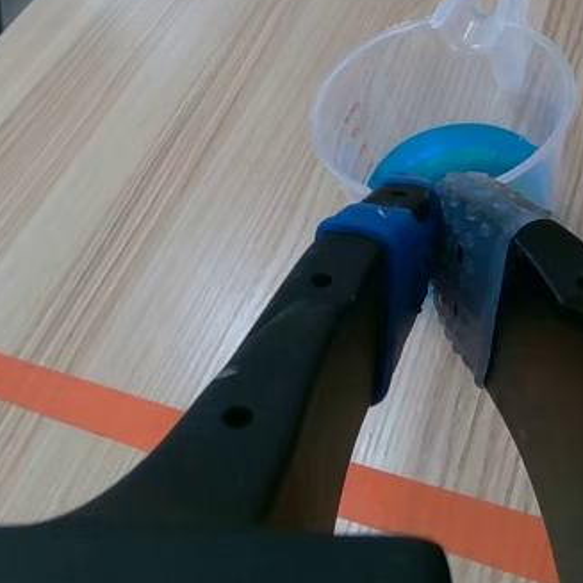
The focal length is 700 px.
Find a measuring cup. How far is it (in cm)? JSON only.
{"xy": [460, 90], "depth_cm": 29.3}
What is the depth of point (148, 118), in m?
0.418
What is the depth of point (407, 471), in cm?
25.3
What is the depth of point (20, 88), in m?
0.471
